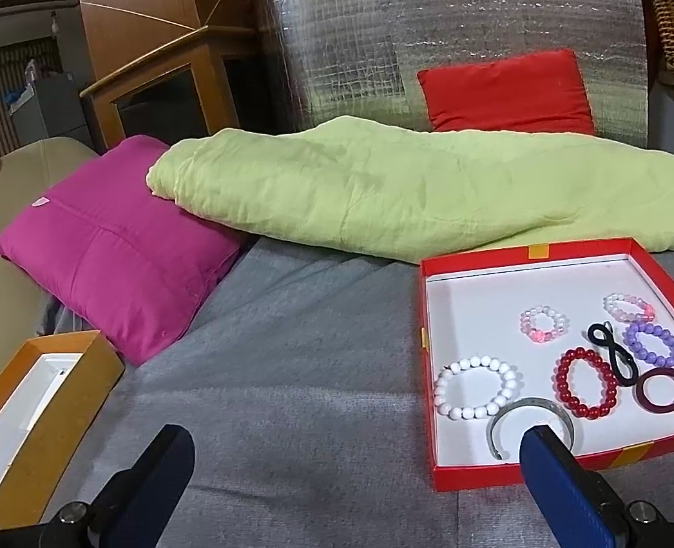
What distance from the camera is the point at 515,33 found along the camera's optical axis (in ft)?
2.589

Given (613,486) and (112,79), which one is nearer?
(613,486)

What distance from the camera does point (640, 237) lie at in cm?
38.8

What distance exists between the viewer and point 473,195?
466 millimetres

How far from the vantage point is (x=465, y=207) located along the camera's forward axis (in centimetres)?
45.5

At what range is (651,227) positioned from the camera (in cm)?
38.4

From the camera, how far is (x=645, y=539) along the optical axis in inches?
1.77

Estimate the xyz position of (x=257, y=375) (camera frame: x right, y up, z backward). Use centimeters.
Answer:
(-7.7, -9.7, -36.7)

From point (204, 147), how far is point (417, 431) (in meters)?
0.471

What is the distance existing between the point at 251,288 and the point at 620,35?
1.047 metres

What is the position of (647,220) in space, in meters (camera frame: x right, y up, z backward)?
(0.394, 0.082, -0.388)

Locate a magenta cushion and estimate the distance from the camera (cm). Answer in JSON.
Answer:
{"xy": [115, 248], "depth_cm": 47.6}

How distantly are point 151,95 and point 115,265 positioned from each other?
0.655 meters

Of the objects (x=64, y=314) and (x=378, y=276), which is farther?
(x=64, y=314)

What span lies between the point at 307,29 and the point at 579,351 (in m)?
0.990

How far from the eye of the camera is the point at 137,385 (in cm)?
39.8

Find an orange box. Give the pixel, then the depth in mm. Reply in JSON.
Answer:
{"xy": [51, 429], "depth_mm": 309}

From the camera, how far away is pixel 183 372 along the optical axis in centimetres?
39.7

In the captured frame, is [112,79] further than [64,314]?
Yes
